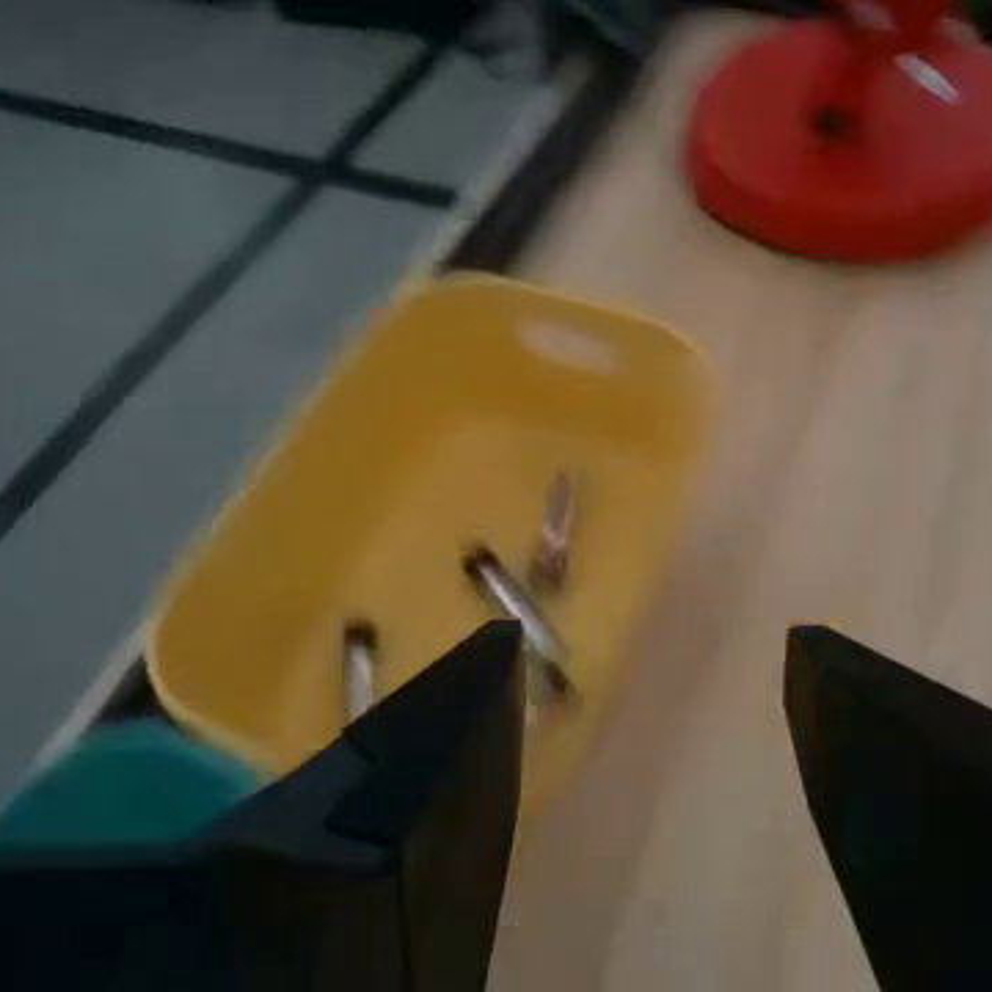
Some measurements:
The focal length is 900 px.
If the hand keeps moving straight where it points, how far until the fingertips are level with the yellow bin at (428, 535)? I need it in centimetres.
About 16.6 centimetres, forward only.
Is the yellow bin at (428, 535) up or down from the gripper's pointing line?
Move down.
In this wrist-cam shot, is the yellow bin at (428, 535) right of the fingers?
no
